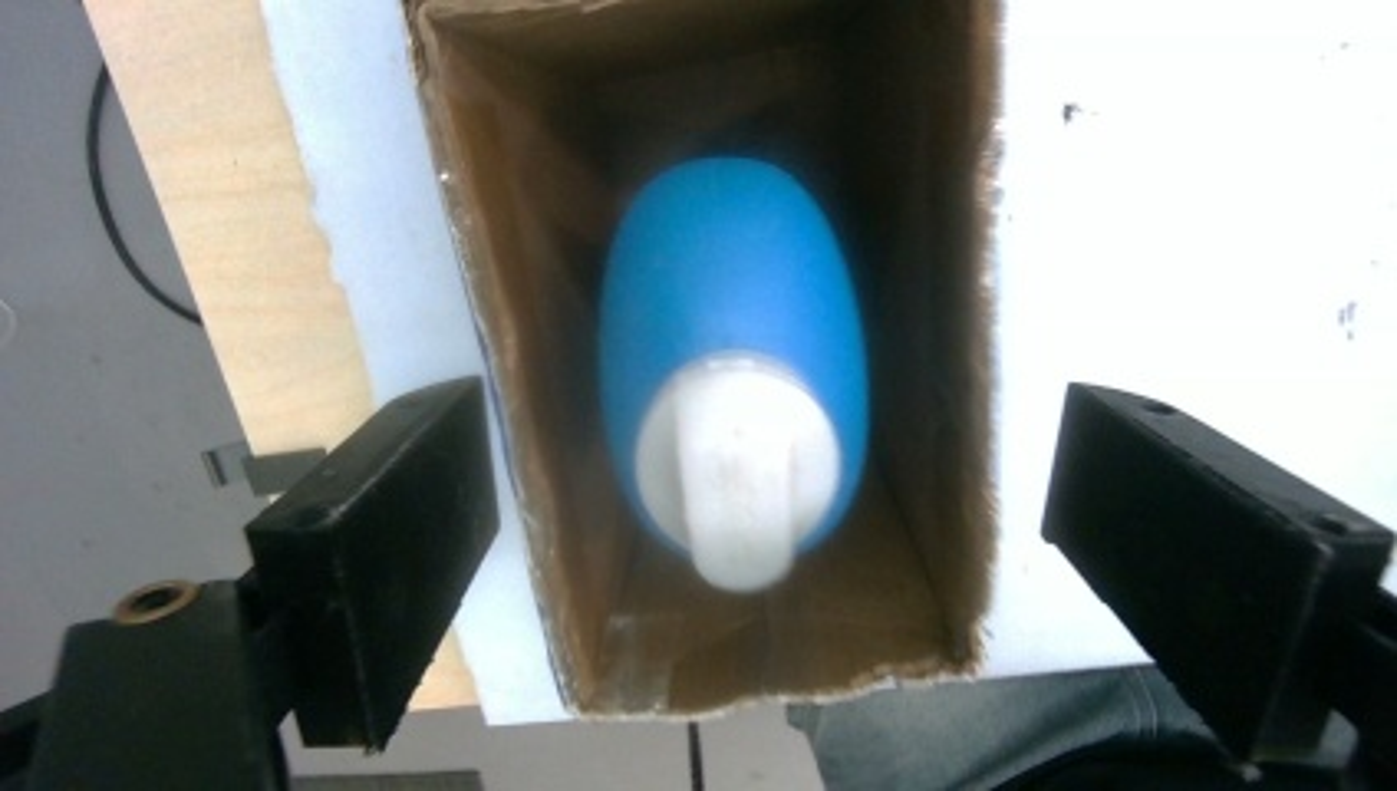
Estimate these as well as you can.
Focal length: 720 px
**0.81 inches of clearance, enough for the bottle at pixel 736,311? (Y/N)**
N

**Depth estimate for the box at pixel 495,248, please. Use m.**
0.137 meters

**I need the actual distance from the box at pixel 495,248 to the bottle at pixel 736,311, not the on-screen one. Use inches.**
1.9 inches

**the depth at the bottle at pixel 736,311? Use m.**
0.125 meters

